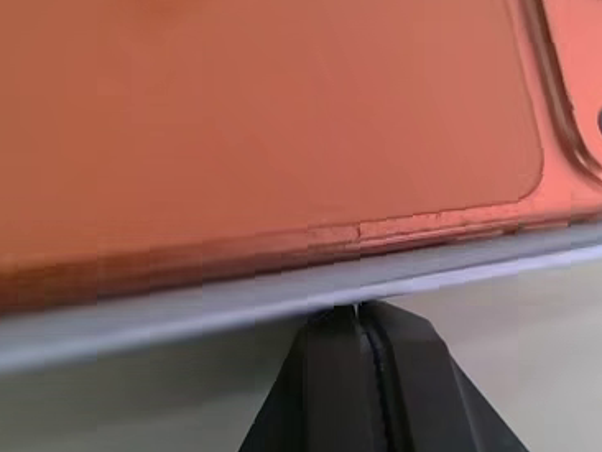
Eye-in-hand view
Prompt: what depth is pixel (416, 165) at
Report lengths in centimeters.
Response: Its depth is about 9.3 centimeters.

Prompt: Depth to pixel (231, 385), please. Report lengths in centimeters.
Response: Maybe 8.8 centimeters.

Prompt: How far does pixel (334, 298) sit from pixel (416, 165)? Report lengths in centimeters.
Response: Looks like 2.3 centimeters.

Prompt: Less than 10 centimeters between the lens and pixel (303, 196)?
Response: Yes

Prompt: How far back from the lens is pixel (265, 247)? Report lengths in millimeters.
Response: It's about 80 millimeters away.

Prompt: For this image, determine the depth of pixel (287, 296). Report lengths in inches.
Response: It's about 3.2 inches away.

